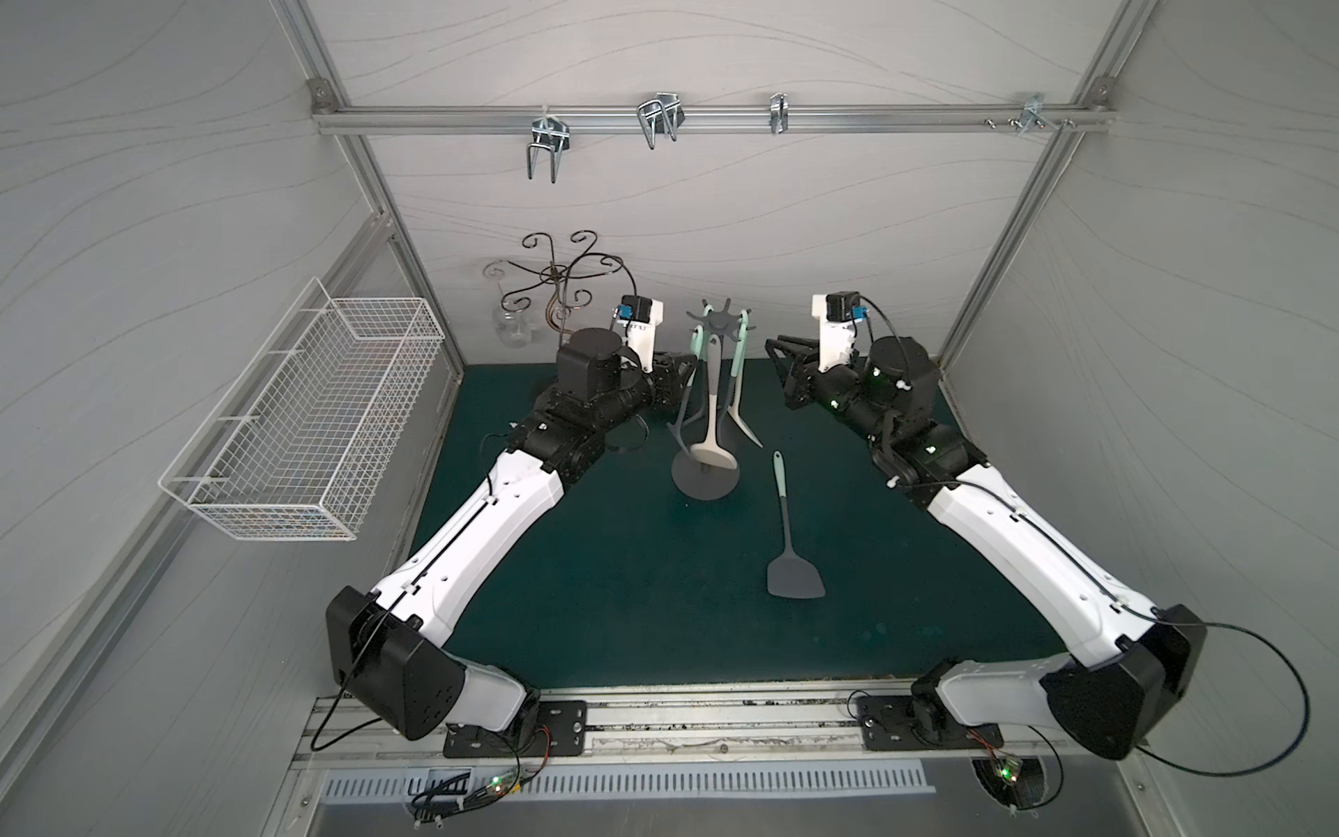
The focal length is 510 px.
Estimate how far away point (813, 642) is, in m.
0.836
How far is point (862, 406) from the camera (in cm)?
57.2
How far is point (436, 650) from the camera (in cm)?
42.6
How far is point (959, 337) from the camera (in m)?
1.186
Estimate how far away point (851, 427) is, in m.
0.589
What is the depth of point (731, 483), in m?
1.017
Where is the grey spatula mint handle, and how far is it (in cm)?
(791, 576), 88.6 cm
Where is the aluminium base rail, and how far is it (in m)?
(664, 723), 0.760 m
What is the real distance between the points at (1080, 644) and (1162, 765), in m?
0.555
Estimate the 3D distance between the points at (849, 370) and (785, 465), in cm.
47.0
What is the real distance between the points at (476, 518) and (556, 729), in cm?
46.6
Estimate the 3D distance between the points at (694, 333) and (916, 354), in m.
0.309
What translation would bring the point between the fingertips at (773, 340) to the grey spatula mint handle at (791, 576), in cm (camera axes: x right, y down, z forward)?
6.5, 38.3, 19.3
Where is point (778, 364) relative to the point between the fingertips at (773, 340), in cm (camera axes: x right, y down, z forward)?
0.3, 3.4, -2.3
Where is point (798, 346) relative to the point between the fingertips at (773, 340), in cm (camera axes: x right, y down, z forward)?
2.2, 1.5, -5.7
